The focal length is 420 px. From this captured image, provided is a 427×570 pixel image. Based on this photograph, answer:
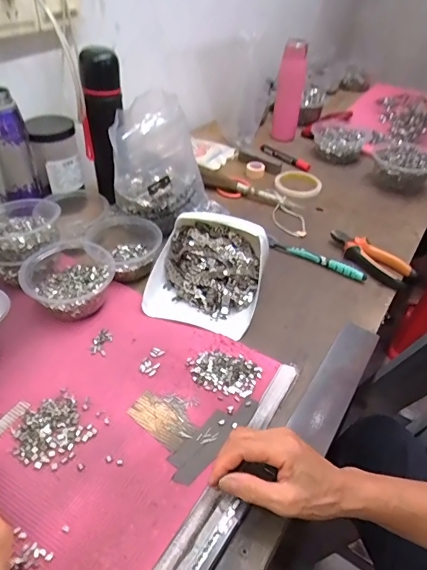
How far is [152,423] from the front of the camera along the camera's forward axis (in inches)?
17.72

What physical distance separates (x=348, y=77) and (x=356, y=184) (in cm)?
65.9

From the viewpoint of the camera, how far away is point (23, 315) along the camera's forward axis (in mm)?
553

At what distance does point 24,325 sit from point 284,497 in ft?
1.256

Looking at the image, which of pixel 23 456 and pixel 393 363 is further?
pixel 393 363

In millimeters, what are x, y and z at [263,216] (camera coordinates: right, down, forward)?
(95, -130, 790)

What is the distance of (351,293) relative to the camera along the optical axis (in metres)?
0.631

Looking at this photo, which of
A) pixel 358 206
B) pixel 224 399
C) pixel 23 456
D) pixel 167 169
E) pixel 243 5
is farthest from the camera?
pixel 243 5

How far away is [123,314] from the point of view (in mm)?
565

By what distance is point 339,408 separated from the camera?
1.552 ft

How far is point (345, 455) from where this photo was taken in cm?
63.4

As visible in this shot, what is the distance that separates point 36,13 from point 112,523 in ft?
2.280

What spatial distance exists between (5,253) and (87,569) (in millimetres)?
383

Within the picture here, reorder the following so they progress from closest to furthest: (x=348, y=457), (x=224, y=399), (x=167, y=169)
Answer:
1. (x=224, y=399)
2. (x=348, y=457)
3. (x=167, y=169)

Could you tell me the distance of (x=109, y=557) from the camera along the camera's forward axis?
35.7cm

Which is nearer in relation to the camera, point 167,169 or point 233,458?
point 233,458

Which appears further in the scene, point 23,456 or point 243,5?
point 243,5

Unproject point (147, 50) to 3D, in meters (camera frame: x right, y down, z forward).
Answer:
(-0.151, -0.536, 0.949)

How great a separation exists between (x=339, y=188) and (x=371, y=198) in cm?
6.8

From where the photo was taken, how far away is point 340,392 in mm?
492

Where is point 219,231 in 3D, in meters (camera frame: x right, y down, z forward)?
(0.010, -0.082, 0.636)

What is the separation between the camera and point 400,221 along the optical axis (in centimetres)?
79.2

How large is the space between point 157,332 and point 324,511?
11.13 inches
